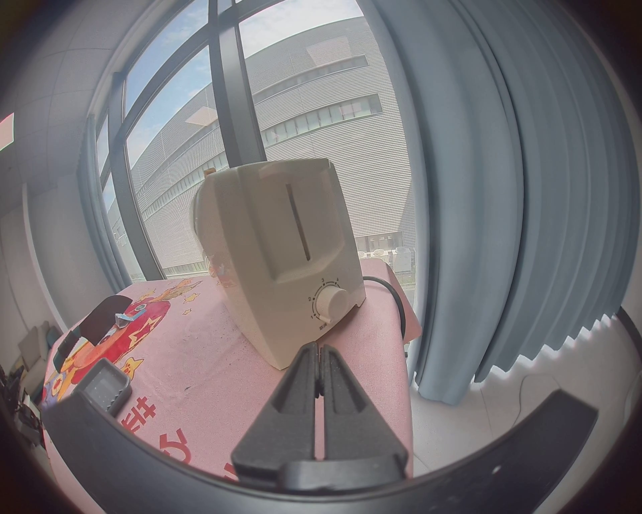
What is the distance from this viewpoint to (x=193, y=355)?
16.1 cm

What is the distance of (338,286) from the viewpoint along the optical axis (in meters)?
0.156

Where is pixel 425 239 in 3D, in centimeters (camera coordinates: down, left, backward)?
(-4.4, -25.2, -38.2)

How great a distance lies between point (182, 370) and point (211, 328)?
0.240 feet

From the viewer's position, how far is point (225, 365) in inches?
5.68

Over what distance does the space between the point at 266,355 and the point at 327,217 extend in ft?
0.431

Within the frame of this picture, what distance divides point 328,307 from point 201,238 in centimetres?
11.8

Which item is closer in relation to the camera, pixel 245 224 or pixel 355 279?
pixel 245 224

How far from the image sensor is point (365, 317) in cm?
17.4

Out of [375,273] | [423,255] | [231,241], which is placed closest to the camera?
[231,241]

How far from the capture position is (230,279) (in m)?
0.112

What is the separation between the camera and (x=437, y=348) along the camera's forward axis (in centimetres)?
43.8

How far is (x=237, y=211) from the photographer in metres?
0.098

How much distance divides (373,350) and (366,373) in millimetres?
23

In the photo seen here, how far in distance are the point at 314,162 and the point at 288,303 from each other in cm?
11.5

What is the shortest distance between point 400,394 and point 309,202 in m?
0.156

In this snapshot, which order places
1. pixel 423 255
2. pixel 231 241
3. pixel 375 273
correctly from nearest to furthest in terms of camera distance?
pixel 231 241 < pixel 375 273 < pixel 423 255

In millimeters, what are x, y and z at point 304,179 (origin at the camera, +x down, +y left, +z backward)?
(-61, 14, -129)

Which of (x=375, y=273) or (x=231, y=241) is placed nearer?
(x=231, y=241)

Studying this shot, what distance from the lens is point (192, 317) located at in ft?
0.796

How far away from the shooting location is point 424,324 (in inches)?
18.81

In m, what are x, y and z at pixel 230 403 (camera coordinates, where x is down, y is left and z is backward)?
(0.119, 0.074, -0.105)

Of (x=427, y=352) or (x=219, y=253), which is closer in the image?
(x=219, y=253)
